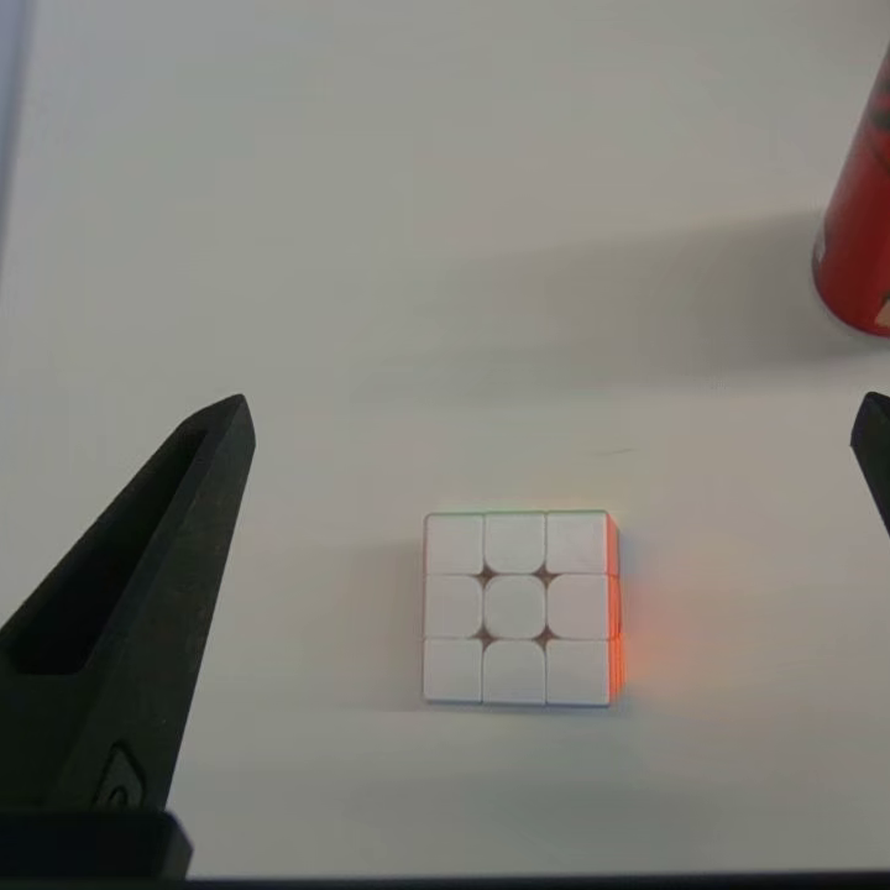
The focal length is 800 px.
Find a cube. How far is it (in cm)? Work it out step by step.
Pixel: (511, 659)
Opposite edges: (482, 672), (545, 672)
Apparent span = 545 − 482 = 63 px
Actual span ≈ 1.8 cm
Distance = focal length × actual span / apparent span = 800 × 1.8 / 63 = 22.9 cm
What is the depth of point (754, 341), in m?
0.288
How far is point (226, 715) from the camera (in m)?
0.302
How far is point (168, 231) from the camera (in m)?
0.349
